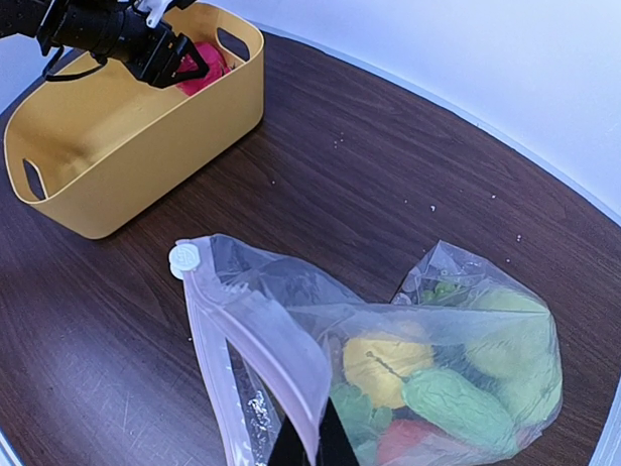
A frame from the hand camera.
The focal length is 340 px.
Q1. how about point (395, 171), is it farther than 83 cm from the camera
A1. No

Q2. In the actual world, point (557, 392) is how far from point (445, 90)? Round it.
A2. 42 cm

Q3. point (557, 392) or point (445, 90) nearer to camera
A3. Point (557, 392)

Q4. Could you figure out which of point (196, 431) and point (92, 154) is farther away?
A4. Point (92, 154)

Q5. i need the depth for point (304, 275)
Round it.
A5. 34 cm

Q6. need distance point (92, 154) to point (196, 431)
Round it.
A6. 38 cm

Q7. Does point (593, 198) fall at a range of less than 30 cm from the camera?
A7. No

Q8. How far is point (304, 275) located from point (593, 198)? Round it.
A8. 43 cm

